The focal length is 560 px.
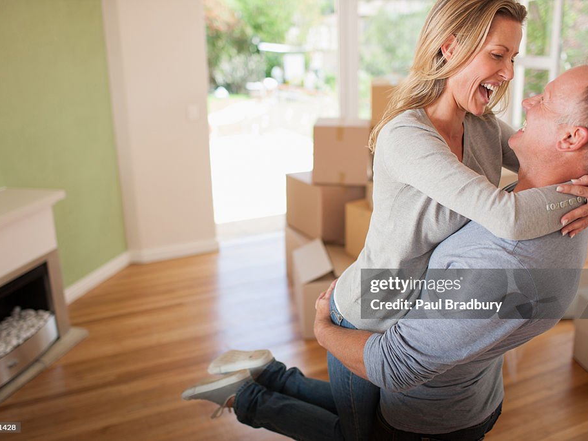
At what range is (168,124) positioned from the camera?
372 centimetres

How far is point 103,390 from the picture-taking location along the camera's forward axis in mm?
2398

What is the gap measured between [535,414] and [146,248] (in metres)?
2.65

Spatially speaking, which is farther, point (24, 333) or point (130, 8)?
point (130, 8)

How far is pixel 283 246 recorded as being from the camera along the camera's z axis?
162 inches

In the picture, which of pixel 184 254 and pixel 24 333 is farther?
pixel 184 254

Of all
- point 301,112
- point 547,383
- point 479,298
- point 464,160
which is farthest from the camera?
point 301,112

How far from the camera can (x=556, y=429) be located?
2.09 meters

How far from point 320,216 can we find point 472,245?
212 centimetres

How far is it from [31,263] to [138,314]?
727 mm

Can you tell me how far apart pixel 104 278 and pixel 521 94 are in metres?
3.43

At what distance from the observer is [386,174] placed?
1.14 meters

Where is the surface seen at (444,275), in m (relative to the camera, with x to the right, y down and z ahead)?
(0.28, 0.10, 1.03)

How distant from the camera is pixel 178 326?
2952mm

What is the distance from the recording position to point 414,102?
4.09ft

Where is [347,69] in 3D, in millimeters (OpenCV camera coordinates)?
(449, -1265, 4694)

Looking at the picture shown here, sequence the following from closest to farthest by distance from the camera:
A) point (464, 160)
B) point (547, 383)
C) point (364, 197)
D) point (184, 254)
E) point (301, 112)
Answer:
point (464, 160)
point (547, 383)
point (364, 197)
point (184, 254)
point (301, 112)

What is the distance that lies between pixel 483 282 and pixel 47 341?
89.7 inches

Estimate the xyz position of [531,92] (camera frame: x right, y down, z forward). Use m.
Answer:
(1.85, -1.00, 4.36)

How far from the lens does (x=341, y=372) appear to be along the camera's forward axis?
4.47 feet

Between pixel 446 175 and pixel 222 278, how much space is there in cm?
271

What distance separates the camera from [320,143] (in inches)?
119

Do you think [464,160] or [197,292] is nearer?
[464,160]
